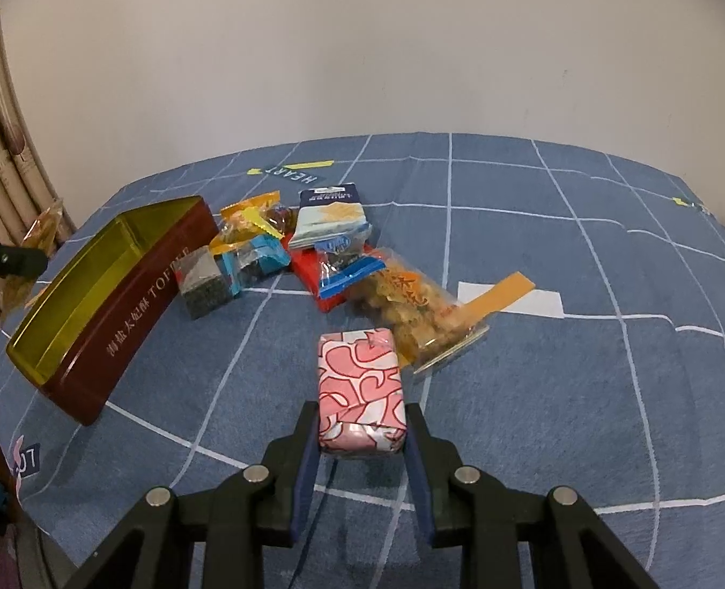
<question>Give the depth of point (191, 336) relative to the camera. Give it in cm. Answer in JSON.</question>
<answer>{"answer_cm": 22.3}</answer>
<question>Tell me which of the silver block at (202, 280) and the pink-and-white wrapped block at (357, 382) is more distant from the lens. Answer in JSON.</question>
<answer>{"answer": "silver block"}</answer>
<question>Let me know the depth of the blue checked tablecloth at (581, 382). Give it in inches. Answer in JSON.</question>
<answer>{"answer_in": 5.9}</answer>
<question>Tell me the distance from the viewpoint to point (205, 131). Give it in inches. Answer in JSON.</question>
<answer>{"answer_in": 21.6}</answer>
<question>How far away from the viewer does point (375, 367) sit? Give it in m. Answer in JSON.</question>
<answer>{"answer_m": 0.120}</answer>
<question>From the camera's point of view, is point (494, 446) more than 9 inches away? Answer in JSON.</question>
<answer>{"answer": false}</answer>
